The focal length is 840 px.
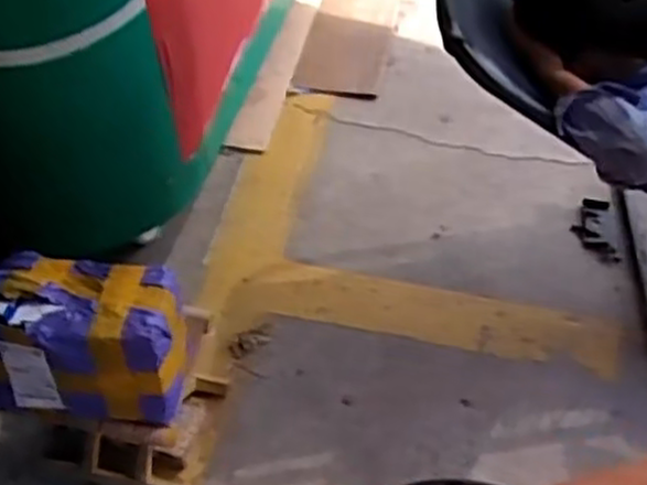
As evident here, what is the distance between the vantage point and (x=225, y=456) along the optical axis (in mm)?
1414

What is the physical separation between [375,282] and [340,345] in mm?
147

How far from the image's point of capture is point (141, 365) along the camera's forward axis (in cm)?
114.0

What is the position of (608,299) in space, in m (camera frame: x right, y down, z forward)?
(0.549, 0.109, 1.633)

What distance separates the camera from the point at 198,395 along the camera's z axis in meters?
1.484

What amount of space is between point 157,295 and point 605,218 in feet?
3.265

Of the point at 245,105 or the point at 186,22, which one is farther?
the point at 245,105

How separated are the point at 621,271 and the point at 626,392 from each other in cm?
27.0

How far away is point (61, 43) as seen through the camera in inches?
48.75

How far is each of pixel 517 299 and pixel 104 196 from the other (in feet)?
2.649

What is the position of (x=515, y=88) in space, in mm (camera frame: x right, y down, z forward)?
(262, -210, 1155)

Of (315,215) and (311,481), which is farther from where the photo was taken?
(315,215)

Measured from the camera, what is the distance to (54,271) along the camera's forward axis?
1.203 meters

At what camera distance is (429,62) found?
207.2 cm

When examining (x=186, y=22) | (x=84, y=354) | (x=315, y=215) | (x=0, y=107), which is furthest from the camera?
(x=315, y=215)

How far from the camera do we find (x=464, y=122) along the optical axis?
1919 mm

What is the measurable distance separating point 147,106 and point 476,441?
805 mm

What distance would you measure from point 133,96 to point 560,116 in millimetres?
671

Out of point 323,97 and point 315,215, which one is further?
point 323,97

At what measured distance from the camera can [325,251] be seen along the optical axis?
168.1cm

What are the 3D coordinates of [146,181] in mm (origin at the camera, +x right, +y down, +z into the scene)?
(-316, -109, 1483)

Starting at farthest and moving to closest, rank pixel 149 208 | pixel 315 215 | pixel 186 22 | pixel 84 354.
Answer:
pixel 315 215, pixel 149 208, pixel 186 22, pixel 84 354

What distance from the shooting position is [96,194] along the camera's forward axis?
4.779ft
